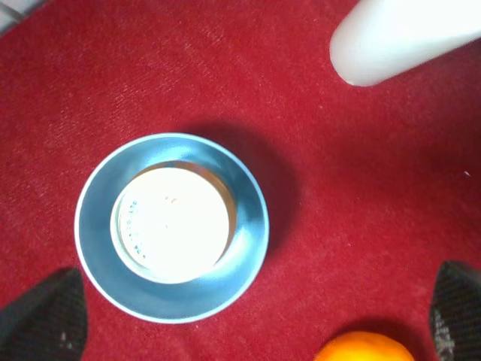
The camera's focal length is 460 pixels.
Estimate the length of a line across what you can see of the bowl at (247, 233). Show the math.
True size ≈ 11.3 cm
Edge pixels: (74, 228), (268, 228)
Size in the image = 268 - 74 = 194 px
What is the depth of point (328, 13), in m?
0.316
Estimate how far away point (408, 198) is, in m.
0.326
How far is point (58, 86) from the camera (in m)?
0.321
